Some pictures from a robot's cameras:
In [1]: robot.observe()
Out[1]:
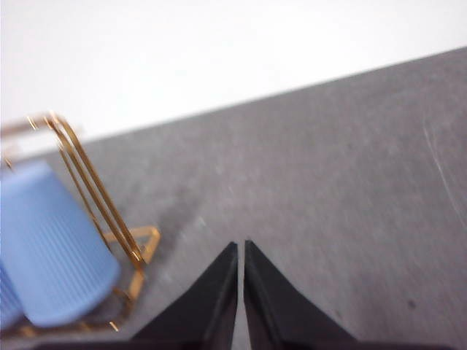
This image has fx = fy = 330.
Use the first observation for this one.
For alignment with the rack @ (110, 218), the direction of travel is left.
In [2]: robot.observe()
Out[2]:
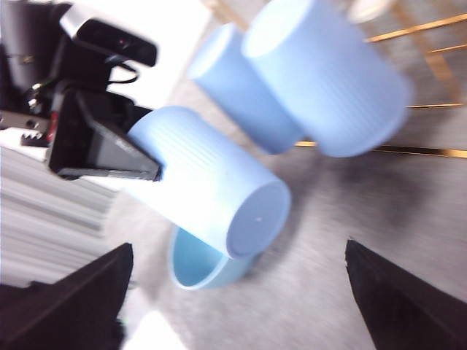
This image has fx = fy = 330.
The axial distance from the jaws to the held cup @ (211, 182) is 0.09 metres.
